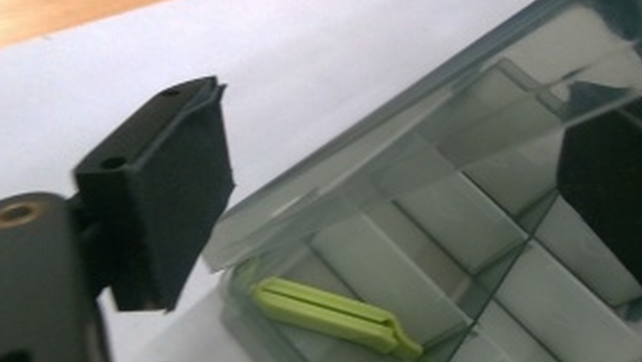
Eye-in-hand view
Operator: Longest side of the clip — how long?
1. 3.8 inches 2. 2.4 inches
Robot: 2
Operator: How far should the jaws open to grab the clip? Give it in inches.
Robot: 0.5 inches.
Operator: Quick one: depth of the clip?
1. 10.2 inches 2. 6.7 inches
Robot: 2
